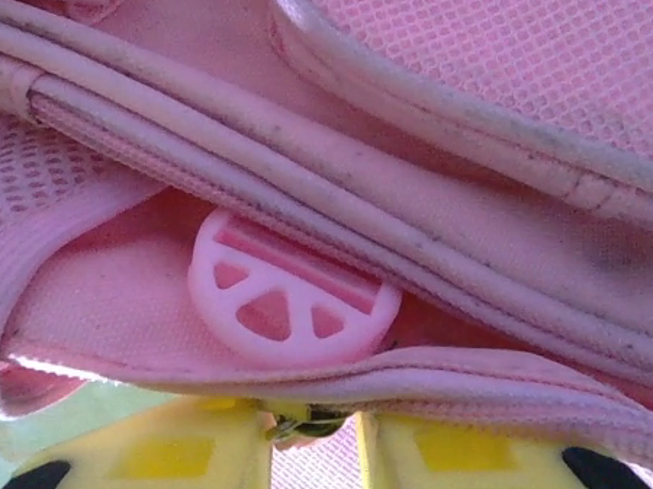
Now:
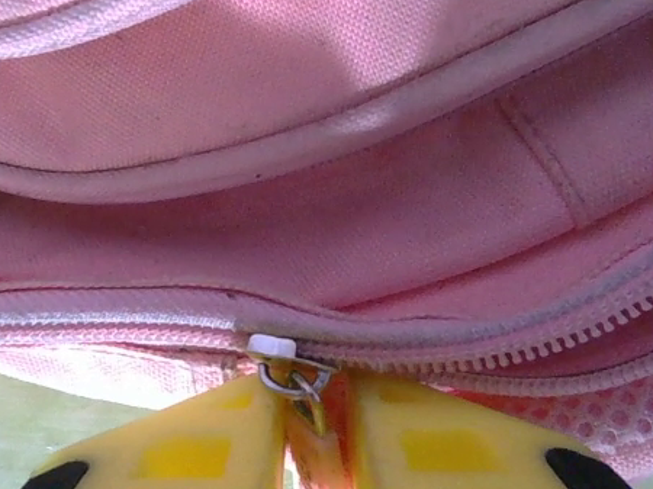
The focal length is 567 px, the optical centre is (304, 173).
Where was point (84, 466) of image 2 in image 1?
on the gripper
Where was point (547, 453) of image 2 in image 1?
on the gripper
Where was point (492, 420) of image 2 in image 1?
on the gripper
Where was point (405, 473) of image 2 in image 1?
on the gripper
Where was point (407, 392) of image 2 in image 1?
on the gripper
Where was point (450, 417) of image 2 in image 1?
on the gripper
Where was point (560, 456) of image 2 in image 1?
on the gripper
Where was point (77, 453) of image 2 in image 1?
on the gripper
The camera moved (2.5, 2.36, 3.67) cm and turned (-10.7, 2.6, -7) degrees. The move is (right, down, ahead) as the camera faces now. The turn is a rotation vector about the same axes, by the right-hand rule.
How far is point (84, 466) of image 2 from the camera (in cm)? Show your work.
Same point in image 1: it moves with the camera, so can't triangulate
Estimated depth ≈ 6.3 cm
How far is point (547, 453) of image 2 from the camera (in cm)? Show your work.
Same point in image 1: it moves with the camera, so can't triangulate
Estimated depth ≈ 6.3 cm
